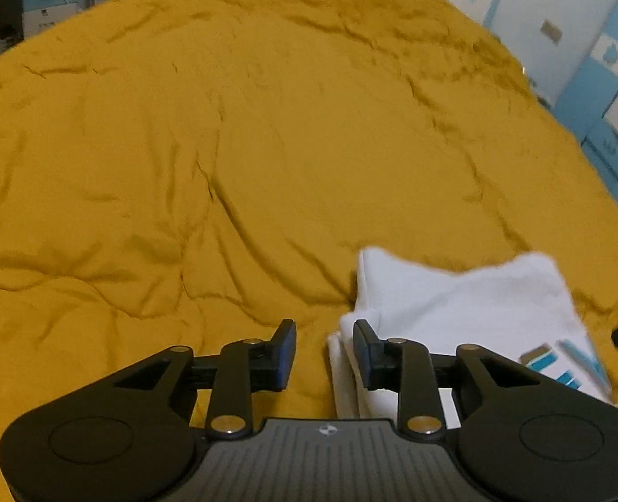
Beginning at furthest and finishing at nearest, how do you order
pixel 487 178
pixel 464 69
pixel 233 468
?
pixel 464 69
pixel 487 178
pixel 233 468

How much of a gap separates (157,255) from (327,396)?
147mm

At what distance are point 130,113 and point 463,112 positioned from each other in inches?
22.06

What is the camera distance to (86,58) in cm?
36.0

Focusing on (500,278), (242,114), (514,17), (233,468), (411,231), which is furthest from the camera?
(514,17)

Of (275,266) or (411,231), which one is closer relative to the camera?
(275,266)

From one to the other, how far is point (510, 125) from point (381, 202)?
1.724 ft

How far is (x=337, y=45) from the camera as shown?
633 millimetres

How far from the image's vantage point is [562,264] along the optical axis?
33.6 cm

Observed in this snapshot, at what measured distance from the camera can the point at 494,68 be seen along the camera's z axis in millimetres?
1027

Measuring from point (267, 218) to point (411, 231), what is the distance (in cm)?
13.5

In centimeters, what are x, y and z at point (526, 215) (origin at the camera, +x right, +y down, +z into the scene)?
(29.5, -4.8, 38.1)

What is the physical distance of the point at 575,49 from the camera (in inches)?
51.06

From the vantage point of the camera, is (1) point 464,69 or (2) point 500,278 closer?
(2) point 500,278

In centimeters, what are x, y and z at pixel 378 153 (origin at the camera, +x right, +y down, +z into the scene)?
(8.1, -11.5, 37.4)

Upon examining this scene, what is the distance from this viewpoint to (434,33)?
936mm

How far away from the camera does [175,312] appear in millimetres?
198

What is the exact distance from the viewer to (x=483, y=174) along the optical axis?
41.7cm

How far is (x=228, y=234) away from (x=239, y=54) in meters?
0.381

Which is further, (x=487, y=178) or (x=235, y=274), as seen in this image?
(x=487, y=178)

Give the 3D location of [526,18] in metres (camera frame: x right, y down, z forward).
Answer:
(1.227, -1.348, 1.249)

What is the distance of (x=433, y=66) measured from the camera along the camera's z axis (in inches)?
28.08

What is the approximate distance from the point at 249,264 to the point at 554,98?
7.828ft
